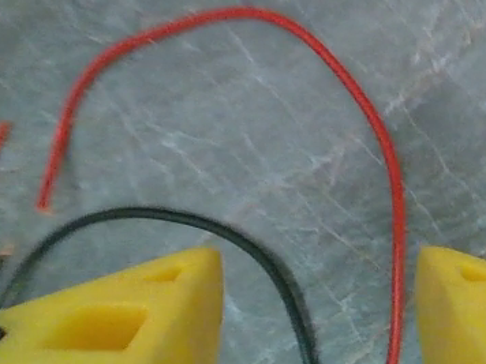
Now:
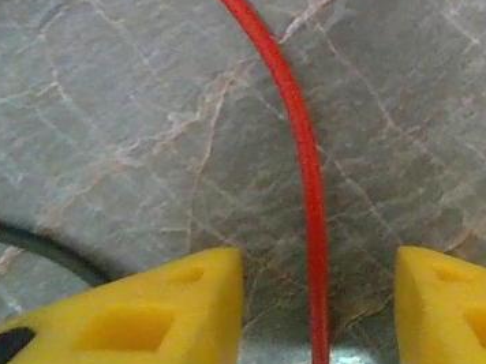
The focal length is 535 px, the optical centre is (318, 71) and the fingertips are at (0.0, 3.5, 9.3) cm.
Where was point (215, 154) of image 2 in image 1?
[337, 183]
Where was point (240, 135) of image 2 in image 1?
[353, 172]
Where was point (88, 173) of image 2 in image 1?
[258, 190]
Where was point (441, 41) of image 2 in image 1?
[479, 122]
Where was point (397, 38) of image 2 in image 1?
[452, 119]
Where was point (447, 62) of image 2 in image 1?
[482, 134]
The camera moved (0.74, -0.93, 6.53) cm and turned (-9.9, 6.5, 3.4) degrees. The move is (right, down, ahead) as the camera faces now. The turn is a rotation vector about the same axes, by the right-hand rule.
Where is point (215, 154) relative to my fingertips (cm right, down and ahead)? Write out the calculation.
Same point in image 1: (337, 183)
Lens distortion: small
Without the rotation = (337, 183) rotated by (9.9, -6.5, -3.4) degrees = (280, 90)
Shift in x = 280 − 215 = 65 px
Pixels from centre = 280 − 318 = -38 px
Depth = (focal length × move right − pixels from centre × move ahead) ÷ shift = (535 × 0.74 − (-38) × 6.53) ÷ 65 = (395.9 − (-248.14)) ÷ 65 = 644.04 ÷ 65 = 9.9 cm
Right of the camera = (x − centre x) × depth ÷ focal length = (215 − 318) × 9.9 ÷ 535 = -1.9 cm
Down from the camera = (y − centre y) × depth ÷ focal length = (154 − 71) × 9.9 ÷ 535 = 1.5 cm
From the fingertips = (right, down, depth) − fingertips = (-1.9, 1.5, 9.9) − (0.0, 3.5, 9.3) = (-1.9, -2.0, 0.6) cm
If I closed now, would that point be between the fingertips? maybe
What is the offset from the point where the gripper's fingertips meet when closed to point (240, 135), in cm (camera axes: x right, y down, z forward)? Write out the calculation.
Same point in image 1: (353, 172)
Lens distortion: small
Without the rotation = (353, 172) rotated by (9.9, -6.5, -3.4) degrees = (295, 78)
Shift in y = 78 − 135 = -57 px
Pixels from centre = 78 − 71 = 7 px
Depth = (focal length × move down − pixels from centre × move ahead) ÷ shift = (535 × (-0.93) − 7 × 6.53) ÷ (-57) = (-497.55 − 45.71) ÷ (-57) = -543.26 ÷ (-57) = 9.5 cm
Right of the camera = (x − centre x) × depth ÷ focal length = (240 − 318) × 9.5 ÷ 535 = -1.4 cm
Down from the camera = (y − centre y) × depth ÷ focal length = (135 − 71) × 9.5 ÷ 535 = 1.1 cm
From the fingertips = (right, down, depth) − fingertips = (-1.4, 1.1, 9.5) − (0.0, 3.5, 9.3) = (-1.4, -2.4, 0.2) cm
If I closed now, would that point be between the fingertips? no
